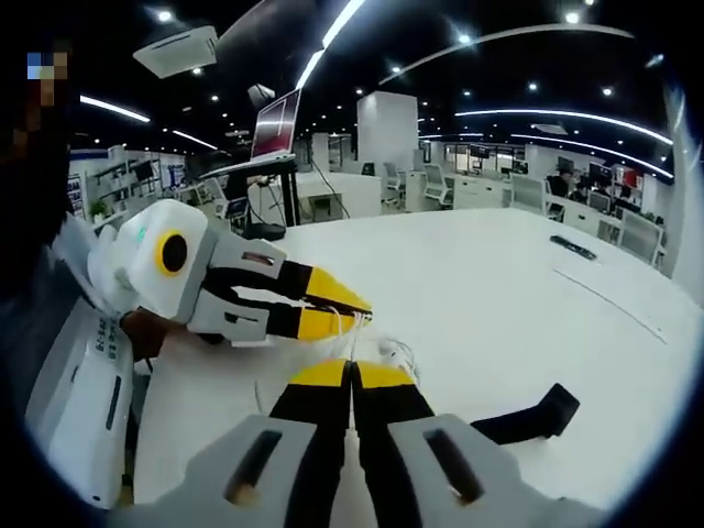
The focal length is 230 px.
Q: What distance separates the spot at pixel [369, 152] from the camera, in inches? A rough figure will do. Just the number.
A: 194
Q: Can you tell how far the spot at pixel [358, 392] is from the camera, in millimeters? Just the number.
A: 89
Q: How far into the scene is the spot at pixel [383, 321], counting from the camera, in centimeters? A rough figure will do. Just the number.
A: 25
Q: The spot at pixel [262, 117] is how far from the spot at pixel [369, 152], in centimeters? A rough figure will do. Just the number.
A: 457
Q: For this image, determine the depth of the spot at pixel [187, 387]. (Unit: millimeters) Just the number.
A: 151
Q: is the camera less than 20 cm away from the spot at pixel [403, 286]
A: No.
